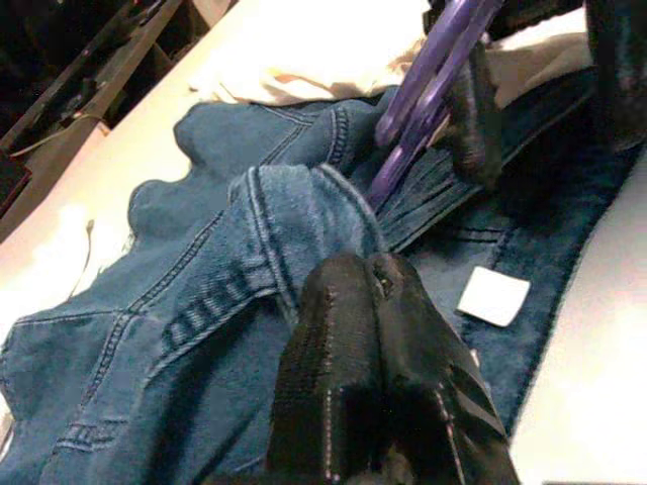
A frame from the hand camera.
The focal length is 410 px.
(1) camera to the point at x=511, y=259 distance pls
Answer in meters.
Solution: about 0.170 m
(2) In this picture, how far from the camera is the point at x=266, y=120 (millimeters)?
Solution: about 340 mm
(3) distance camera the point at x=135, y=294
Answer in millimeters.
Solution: about 223 mm
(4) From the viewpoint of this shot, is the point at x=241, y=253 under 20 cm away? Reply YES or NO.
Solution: YES
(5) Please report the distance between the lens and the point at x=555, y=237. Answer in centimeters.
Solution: about 16.7 cm
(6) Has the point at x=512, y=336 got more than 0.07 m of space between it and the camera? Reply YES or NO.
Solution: YES
